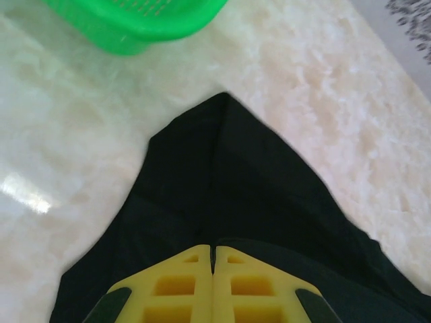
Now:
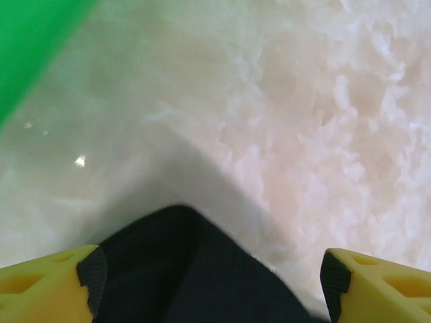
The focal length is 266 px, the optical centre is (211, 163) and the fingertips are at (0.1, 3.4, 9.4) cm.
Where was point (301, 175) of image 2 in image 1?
[283, 112]
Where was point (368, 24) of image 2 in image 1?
[309, 44]
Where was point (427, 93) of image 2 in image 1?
[346, 84]
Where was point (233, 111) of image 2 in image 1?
[247, 72]
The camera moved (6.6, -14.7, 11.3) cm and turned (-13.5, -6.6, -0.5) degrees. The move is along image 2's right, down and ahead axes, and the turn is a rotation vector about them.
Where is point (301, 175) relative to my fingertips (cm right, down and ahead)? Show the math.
Same point in image 1: (283, 112)
Lens distortion: small
Without the rotation = (283, 112) rotated by (13.5, 6.6, 0.5) degrees = (325, 40)
Disparity in y = 40 - 175 = -135 px
Pixels from centre = 40 - 163 = -123 px
Depth = (focal length * move down - pixels from centre * move ahead) / disparity = (266 * (-14.7) - (-123) * 11.3) / (-135) = (-3910.2 - (-1389.9)) / (-135) = -2520.3 / (-135) = 18.7 cm
Right of the camera = (x - centre x) * depth / focal length = (301 - 211) * 18.7 / 266 = 6.3 cm
Down from the camera = (y - centre y) * depth / focal length = (175 - 163) * 18.7 / 266 = 0.8 cm
Offset = (right, down, depth) - fingertips = (6.3, 0.8, 18.7) - (0.1, 3.4, 9.4) = (6.2, -2.6, 9.3) cm
Between the fingers? no
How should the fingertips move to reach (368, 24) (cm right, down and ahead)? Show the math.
Same point in image 1: (309, 44)
Lens distortion: small
Without the rotation = (309, 44) rotated by (13.5, 6.6, 0.5) degrees = (366, -51)
Disparity in y = -51 - 24 = -75 px
Pixels from centre = -51 - 163 = -214 px
Depth = (focal length * move down - pixels from centre * move ahead) / disparity = (266 * (-14.7) - (-214) * 11.3) / (-75) = (-3910.2 - (-2418.2)) / (-75) = -1492 / (-75) = 19.9 cm
Right of the camera: about 11.9 cm
Down from the camera: about -10.6 cm
Offset = (right, down, depth) - fingertips = (11.9, -10.6, 19.9) - (0.1, 3.4, 9.4) = (11.8, -14.0, 10.5) cm
Between the fingers? no
